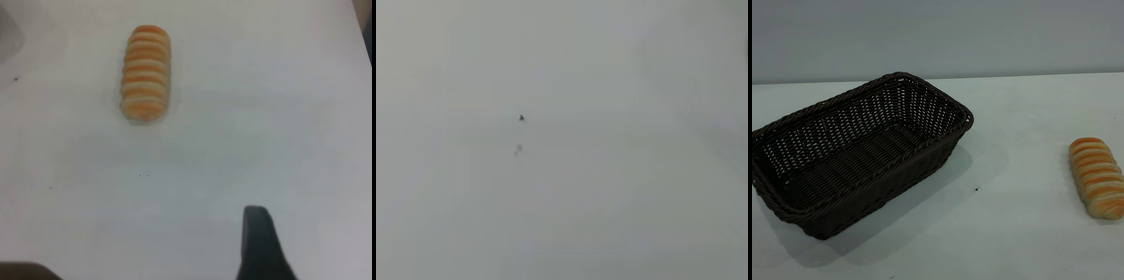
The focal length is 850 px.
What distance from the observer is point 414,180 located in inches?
19.71

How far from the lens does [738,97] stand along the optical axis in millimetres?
512

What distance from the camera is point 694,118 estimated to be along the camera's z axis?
19.97 inches

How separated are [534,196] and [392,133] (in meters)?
0.10

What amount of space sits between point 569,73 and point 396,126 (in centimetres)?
10.8

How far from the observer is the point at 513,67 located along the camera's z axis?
537 millimetres

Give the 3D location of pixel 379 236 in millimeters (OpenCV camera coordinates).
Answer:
(-101, 54, 483)

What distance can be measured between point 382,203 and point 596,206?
0.12m

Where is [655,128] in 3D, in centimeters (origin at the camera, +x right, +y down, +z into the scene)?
(5.5, -0.7, 50.6)

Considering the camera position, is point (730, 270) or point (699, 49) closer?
point (730, 270)

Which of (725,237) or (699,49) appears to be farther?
(699,49)

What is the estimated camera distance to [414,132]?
518mm

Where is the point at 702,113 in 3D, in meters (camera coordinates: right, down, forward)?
(0.083, -0.016, 0.508)

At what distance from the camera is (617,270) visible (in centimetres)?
45.9

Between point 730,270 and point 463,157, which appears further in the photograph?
point 463,157

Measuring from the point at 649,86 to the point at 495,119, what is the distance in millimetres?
95

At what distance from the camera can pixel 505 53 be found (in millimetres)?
544

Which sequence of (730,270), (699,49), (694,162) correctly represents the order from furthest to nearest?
(699,49)
(694,162)
(730,270)

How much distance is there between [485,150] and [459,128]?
0.075 feet

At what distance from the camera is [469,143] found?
0.51 metres

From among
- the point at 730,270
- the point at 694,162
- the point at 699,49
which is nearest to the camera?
the point at 730,270

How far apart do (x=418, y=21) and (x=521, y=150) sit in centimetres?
11.9

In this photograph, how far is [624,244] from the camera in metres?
0.47
